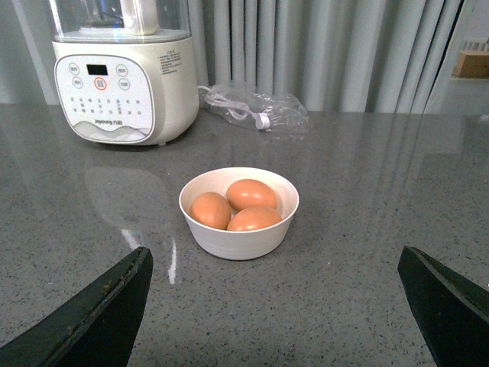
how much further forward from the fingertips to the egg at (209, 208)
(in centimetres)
16.8 centimetres
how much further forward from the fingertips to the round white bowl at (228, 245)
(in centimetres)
13.3 centimetres
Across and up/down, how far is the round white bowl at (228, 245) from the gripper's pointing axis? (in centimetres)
left 2.4 centimetres; down 11.0 centimetres
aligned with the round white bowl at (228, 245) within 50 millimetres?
no
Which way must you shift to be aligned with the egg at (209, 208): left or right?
left
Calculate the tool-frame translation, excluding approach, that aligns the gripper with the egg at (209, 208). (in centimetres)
left 4.3 centimetres; down 9.5 centimetres
